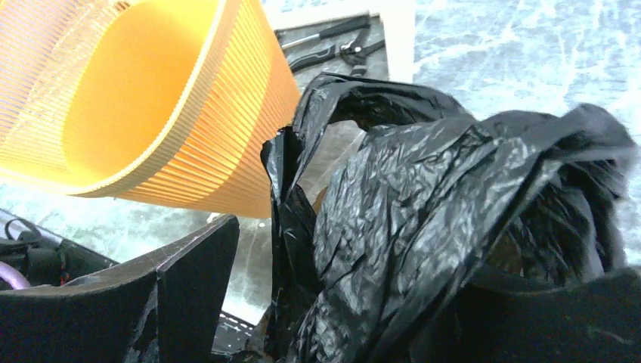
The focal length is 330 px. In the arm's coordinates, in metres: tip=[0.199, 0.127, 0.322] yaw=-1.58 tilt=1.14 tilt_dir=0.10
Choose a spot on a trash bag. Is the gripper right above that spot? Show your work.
Trash bag: pixel (455, 185)
Going straight down, the gripper lands at: (379, 252)
Offset right in the picture ≈ 0.053 m
Offset up in the picture ≈ -0.003 m
Picture right, in the arm's axes = (cos(yaw), sin(yaw)) = (cos(-1.58), sin(-1.58)) = (-0.009, -1.000)
Picture up, in the arm's axes = (-sin(yaw), cos(yaw)) = (1.000, -0.009)
Move = offset right * picture right + offset up * picture up = 0.053 * (-0.009, -1.000) + (-0.003) * (1.000, -0.009) = (-0.003, -0.053) m
Goal = tip + move = (0.199, 0.127) + (-0.003, -0.053) = (0.196, 0.074) m
Length of the move = sqrt((-0.003)^2 + (-0.053)^2) = 0.053 m
Lined up (within 0.02 m)? 0.053 >= 0.02, so no
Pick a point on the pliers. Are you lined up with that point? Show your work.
Pliers: pixel (352, 51)
Going straight down, the gripper lands at: (379, 252)
Offset right in the picture ≈ -0.027 m
Offset up in the picture ≈ 0.310 m
Picture right, in the arm's axes = (cos(yaw), sin(yaw)) = (cos(-1.58), sin(-1.58)) = (-0.009, -1.000)
Picture up, in the arm's axes = (-sin(yaw), cos(yaw)) = (1.000, -0.009)
Move = offset right * picture right + offset up * picture up = -0.027 * (-0.009, -1.000) + 0.310 * (1.000, -0.009) = (0.310, 0.024) m
Goal = tip + move = (0.199, 0.127) + (0.310, 0.024) = (0.509, 0.151) m
Length of the move = sqrt(0.310^2 + 0.024^2) = 0.311 m
Lined up (within 0.02 m)? 0.311 >= 0.02, so no
